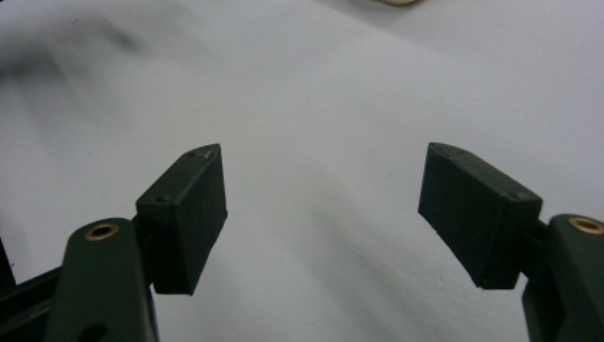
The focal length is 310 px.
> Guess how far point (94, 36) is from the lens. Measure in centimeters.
Looks like 31.7 cm.
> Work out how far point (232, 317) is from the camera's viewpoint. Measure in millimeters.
Roughly 145 mm from the viewpoint.
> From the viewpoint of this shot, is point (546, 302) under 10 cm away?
yes
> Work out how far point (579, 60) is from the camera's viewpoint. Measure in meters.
The depth is 0.199 m.
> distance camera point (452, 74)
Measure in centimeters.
21.0 cm or so.
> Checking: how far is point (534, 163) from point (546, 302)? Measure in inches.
About 5.0 in, straight-line.
